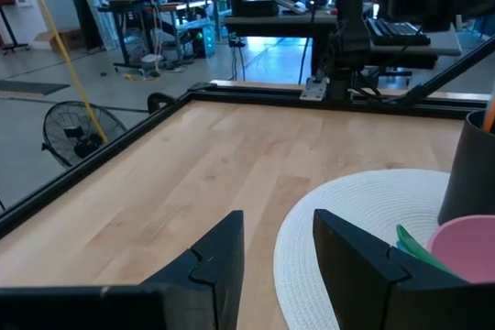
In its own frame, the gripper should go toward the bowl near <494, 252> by 20.3 cm to the right and 10.1 cm down.
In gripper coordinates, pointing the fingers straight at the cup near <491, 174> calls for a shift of 21.2 cm to the right and 4.2 cm down.
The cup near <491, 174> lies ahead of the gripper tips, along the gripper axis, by 15.6 cm.
